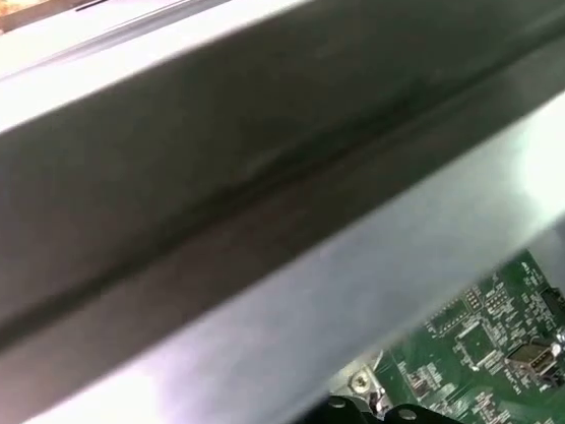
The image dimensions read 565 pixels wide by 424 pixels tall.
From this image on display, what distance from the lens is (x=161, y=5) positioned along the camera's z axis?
20.4 cm

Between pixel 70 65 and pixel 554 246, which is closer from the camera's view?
pixel 70 65

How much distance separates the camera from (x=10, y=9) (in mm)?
179

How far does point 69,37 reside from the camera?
191mm

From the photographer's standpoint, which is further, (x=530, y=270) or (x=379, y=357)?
(x=530, y=270)

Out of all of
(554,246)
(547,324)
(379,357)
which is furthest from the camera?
(554,246)

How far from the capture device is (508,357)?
185mm

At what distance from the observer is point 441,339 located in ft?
0.592

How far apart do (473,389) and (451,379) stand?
1.2 cm

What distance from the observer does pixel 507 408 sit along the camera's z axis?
0.595ft

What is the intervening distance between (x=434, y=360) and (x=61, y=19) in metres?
0.235

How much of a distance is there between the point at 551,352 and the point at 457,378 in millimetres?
42

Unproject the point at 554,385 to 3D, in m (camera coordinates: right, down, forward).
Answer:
(0.126, 0.080, 0.185)

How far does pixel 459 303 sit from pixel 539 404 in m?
0.060

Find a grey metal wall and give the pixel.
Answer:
(260, 173)

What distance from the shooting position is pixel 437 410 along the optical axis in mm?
174

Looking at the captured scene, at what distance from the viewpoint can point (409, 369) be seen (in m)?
0.175

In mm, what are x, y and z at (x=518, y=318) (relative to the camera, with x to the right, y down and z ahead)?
(112, 51, 191)
